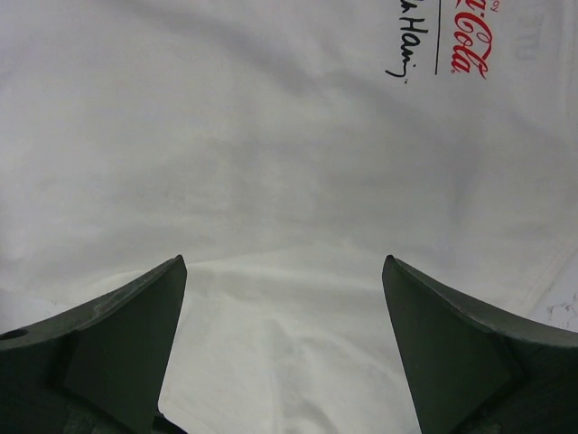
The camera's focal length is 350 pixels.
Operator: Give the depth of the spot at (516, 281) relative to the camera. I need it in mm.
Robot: 210 mm
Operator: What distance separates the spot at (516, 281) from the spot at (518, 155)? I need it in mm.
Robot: 75 mm
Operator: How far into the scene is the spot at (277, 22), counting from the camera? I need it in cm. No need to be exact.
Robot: 22 cm
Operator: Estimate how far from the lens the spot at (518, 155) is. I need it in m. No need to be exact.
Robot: 0.20 m
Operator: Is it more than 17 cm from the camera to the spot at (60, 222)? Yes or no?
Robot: yes
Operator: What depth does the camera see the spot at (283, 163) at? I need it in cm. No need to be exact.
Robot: 24 cm
